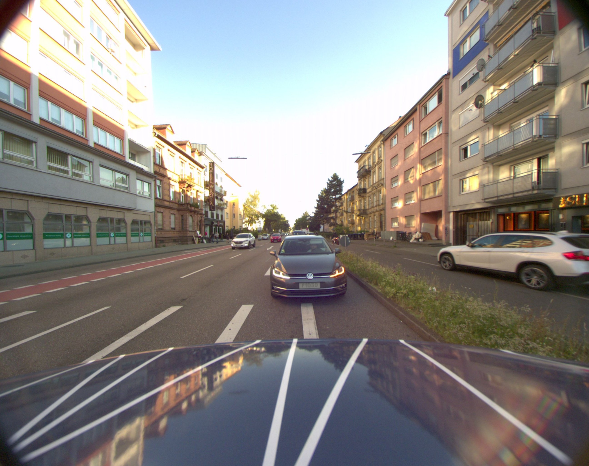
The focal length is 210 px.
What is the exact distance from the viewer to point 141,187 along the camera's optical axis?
21.3 meters

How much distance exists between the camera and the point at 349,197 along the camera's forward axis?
161 feet

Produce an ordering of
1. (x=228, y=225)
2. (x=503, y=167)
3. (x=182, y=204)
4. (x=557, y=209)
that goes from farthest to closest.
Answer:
(x=228, y=225)
(x=182, y=204)
(x=503, y=167)
(x=557, y=209)

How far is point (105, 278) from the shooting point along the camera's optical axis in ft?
28.2

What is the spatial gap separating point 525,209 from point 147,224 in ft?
105

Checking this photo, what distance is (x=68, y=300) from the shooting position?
582cm

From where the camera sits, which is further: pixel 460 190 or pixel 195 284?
pixel 460 190

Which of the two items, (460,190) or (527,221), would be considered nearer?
(527,221)

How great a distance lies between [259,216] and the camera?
183 feet

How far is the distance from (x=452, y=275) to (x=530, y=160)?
11.5m

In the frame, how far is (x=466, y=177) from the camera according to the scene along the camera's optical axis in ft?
55.3

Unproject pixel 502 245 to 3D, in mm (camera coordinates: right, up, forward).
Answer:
(6363, -311, 6365)

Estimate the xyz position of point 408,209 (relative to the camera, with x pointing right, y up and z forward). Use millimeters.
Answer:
(14087, 3212, 25704)

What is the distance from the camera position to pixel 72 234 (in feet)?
47.6

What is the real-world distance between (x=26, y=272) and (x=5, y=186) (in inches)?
196

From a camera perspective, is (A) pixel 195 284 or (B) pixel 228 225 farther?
(B) pixel 228 225

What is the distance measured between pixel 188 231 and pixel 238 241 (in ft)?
38.3

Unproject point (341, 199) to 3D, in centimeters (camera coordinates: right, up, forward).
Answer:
(1152, 890, 5154)

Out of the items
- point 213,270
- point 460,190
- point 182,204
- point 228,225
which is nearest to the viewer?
point 213,270

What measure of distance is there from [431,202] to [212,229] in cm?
3497

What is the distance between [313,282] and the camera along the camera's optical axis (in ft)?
14.0

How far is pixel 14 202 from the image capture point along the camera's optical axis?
454 inches

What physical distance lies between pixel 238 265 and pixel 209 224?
30311 millimetres
